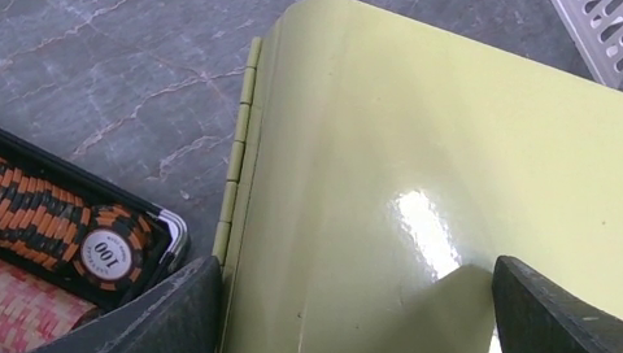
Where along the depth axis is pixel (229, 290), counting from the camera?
approx. 14.6 centimeters

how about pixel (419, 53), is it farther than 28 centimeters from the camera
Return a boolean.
false

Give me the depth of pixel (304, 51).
approx. 15.5 centimeters

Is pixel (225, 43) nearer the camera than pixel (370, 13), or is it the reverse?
pixel (370, 13)

